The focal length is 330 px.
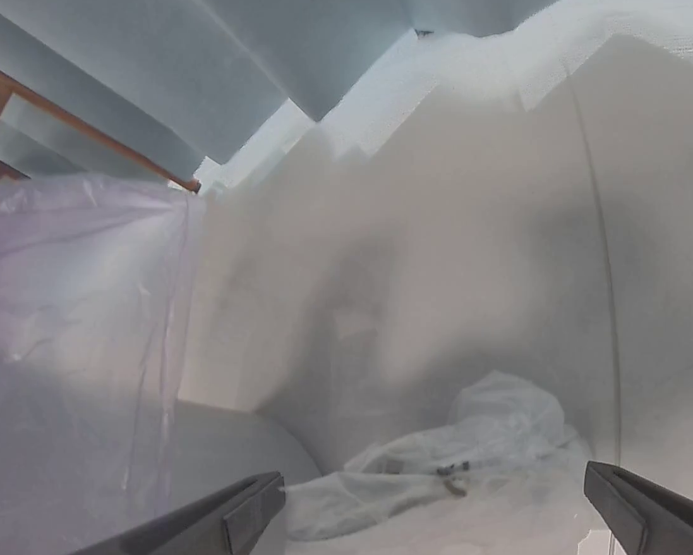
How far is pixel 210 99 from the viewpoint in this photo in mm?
398

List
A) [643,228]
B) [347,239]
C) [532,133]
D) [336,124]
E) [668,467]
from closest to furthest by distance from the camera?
[668,467] → [643,228] → [532,133] → [347,239] → [336,124]

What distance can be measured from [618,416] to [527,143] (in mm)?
174

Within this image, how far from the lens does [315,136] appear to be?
0.363 metres

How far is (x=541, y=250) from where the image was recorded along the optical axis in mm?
153

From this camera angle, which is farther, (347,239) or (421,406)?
(347,239)

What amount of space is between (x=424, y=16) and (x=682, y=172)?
0.256m

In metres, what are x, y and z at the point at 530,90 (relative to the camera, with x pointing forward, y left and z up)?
(0.202, -0.126, 0.145)

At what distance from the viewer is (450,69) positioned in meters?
0.266

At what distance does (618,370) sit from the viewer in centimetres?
10.5

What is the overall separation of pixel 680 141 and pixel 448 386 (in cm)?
20.1

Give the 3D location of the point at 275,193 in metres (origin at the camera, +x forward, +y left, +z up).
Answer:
(0.368, 0.080, 0.091)

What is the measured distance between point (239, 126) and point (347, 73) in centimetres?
19.8

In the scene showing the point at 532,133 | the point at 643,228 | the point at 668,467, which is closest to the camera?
the point at 668,467

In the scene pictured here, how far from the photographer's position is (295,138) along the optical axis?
39.6 cm

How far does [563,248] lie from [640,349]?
66 mm

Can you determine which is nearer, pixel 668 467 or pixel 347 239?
pixel 668 467

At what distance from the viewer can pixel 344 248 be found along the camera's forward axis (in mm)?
250

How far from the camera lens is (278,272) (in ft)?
0.976

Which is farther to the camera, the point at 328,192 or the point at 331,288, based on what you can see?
the point at 328,192

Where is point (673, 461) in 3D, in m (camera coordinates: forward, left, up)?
(0.074, -0.127, -0.073)

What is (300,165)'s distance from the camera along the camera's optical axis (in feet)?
1.165

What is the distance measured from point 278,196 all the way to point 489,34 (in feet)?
0.827
